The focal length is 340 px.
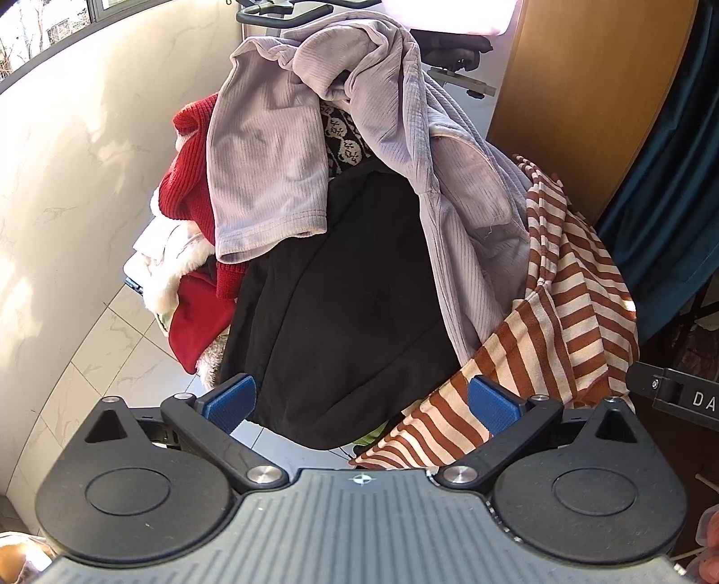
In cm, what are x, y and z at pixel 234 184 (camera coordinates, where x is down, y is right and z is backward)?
(-13.0, -14.3, -33.7)

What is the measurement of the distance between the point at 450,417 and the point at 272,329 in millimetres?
233

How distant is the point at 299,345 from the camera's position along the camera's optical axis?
1.252 ft

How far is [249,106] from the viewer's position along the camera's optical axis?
1.096ft

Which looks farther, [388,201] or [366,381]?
[366,381]

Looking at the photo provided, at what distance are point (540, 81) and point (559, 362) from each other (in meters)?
0.503

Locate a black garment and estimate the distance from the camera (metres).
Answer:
[342, 306], 0.336 metres

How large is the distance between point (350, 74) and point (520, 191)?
0.295 m

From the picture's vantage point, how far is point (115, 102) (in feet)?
2.381

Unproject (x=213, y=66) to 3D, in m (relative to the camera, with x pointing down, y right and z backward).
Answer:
(-0.951, -0.607, -1.012)

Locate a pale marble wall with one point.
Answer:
[68,180]

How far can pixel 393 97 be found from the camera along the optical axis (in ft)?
1.029

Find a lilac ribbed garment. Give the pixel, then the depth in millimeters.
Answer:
[270,148], 340 millimeters

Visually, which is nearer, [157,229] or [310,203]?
[310,203]

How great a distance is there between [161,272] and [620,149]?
87.2 centimetres

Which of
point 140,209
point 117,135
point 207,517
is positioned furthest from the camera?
point 140,209

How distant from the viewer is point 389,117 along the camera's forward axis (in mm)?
316

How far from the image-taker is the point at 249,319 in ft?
1.311

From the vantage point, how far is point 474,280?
1.059ft

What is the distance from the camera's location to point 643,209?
20.92 inches
